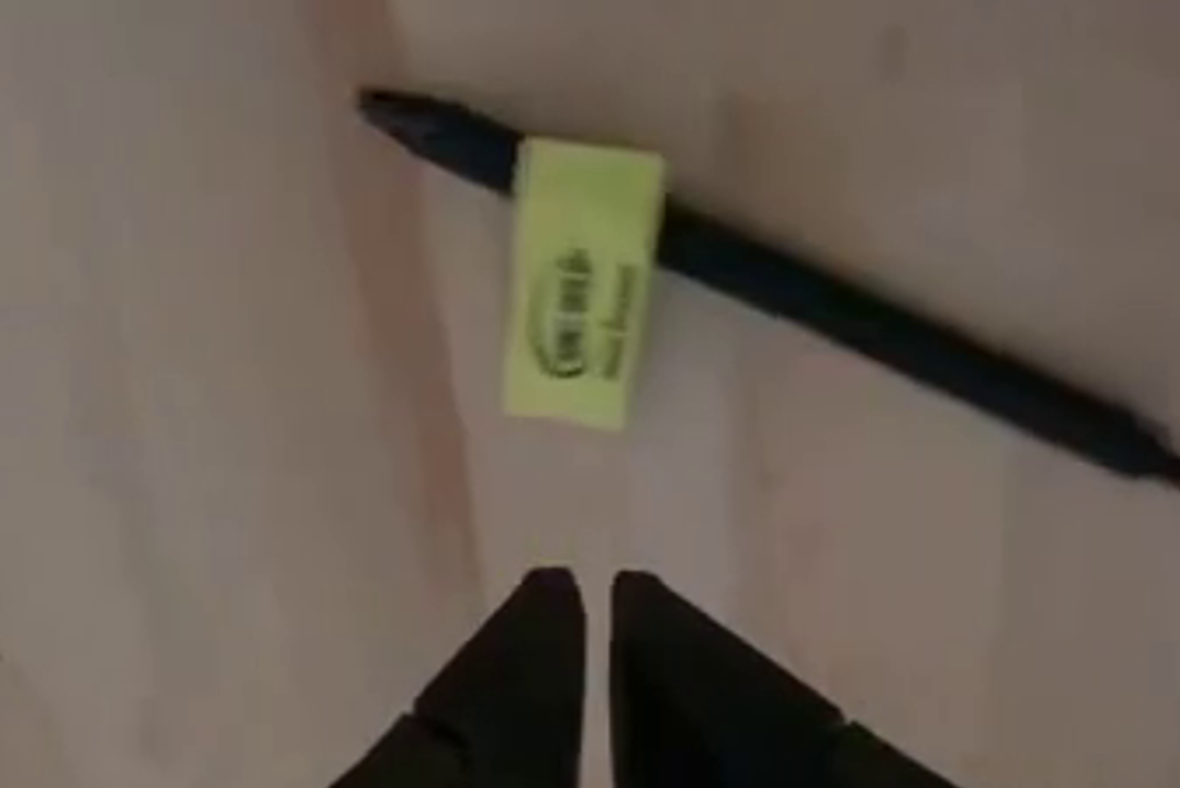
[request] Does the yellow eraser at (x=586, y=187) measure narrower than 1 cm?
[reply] No.
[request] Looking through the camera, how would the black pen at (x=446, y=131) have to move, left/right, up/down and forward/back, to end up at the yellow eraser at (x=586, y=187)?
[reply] 2.2 cm right / 1.0 cm down / 0.6 cm back.
